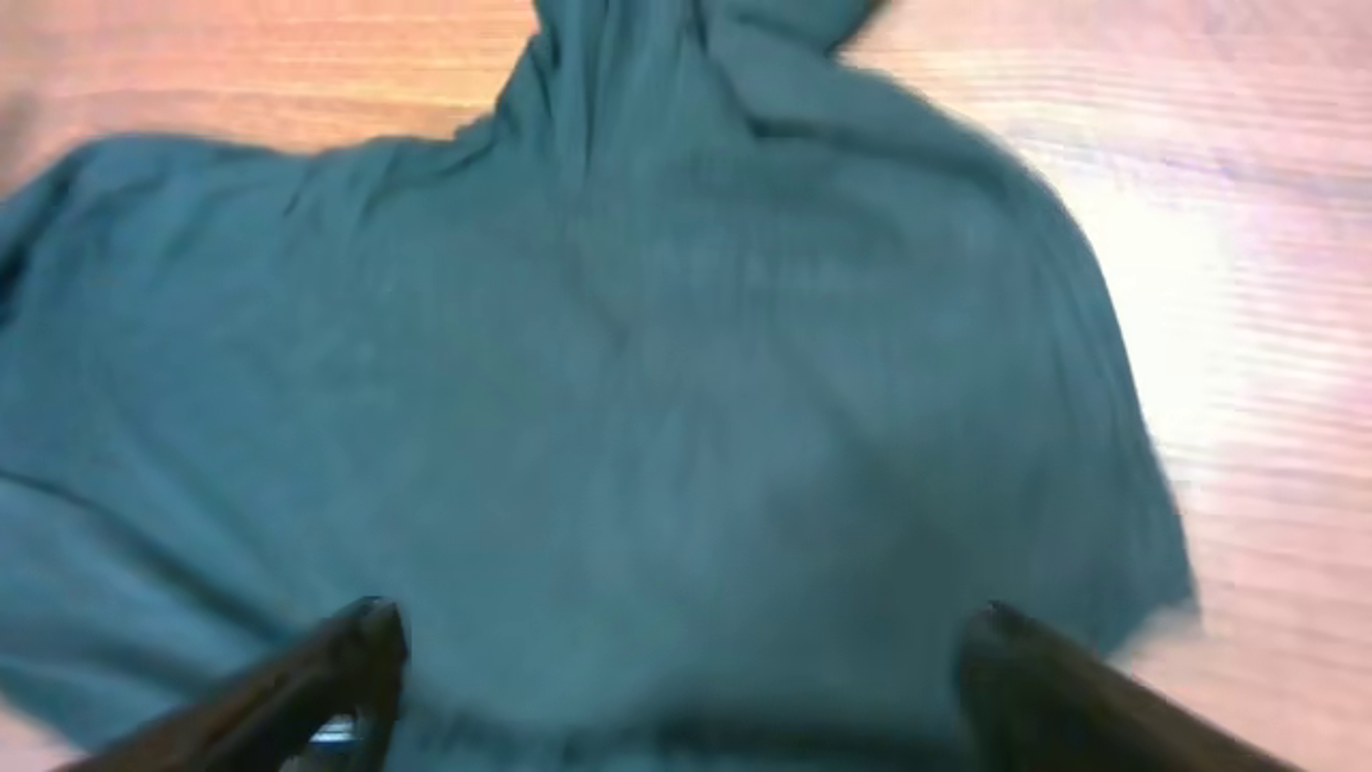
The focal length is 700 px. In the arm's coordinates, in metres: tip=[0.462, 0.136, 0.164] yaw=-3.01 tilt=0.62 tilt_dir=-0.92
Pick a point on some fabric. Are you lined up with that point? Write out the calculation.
Fabric: pixel (631, 376)
Going straight down, the gripper lands at: (837, 521)
Offset right in the picture ≈ -0.084 m
Offset up in the picture ≈ 0.057 m
Picture right, in the arm's axes = (cos(yaw), sin(yaw)) = (cos(-3.01), sin(-3.01)) = (-0.991, -0.131)
Picture up, in the arm's axes = (-sin(yaw), cos(yaw)) = (0.131, -0.991)
Move = offset right · picture right + offset up · picture up = -0.084 · (-0.991, -0.131) + 0.057 · (0.131, -0.991) = (0.091, -0.045) m
New position = tip + move = (0.462, 0.136) + (0.091, -0.045) = (0.553, 0.091) m
Distance to move = √(0.091² + (-0.045)²) = 0.102 m
Lined up (within 0.02 m)? 0.102 ≥ 0.02, so no
